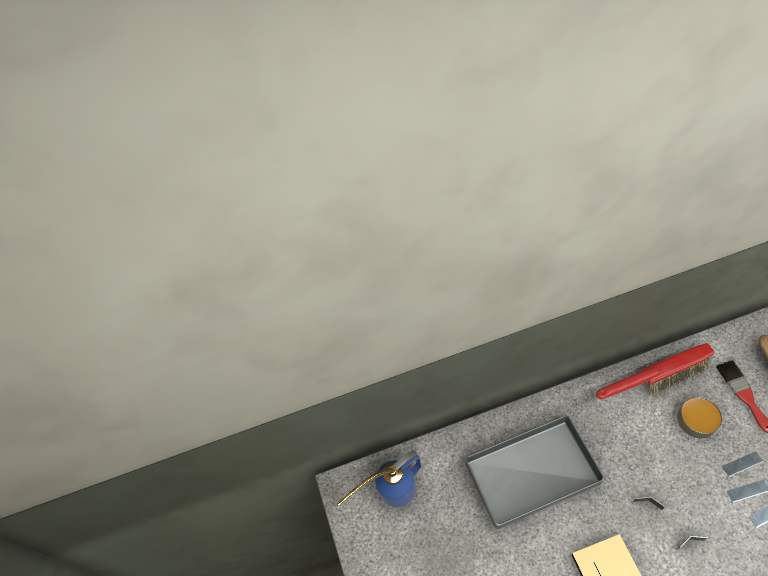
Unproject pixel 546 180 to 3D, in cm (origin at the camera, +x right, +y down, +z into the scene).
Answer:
(21.7, -14.3, 88.8)

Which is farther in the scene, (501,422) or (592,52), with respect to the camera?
(501,422)

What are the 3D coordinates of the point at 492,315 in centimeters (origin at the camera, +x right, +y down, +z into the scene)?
(18.8, 4.8, 115.2)

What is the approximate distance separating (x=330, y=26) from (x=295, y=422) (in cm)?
79.9

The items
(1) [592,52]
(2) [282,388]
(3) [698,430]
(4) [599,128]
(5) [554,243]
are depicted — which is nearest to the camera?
(1) [592,52]

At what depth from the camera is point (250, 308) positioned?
35.31 inches

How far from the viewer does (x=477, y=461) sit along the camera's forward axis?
4.609 feet

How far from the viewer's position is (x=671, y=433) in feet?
4.590

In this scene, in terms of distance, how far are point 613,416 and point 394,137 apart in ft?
3.140

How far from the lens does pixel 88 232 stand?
2.273ft

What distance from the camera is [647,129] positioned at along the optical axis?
0.873 meters

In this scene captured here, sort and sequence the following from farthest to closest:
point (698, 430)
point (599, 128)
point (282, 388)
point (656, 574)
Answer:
point (698, 430) → point (656, 574) → point (282, 388) → point (599, 128)

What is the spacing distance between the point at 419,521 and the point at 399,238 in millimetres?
719

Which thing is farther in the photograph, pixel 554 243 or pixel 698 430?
pixel 698 430

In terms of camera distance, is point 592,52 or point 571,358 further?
point 571,358

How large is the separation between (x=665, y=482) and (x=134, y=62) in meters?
1.252

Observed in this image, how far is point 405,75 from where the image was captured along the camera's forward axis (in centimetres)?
66.7

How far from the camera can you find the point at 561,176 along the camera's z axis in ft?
2.928

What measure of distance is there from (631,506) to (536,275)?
57.1cm

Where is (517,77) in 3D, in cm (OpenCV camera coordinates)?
(14.4, -22.7, 72.0)

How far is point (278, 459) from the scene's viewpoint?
1335 millimetres

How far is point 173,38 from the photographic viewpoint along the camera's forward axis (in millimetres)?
554

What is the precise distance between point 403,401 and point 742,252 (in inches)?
28.12
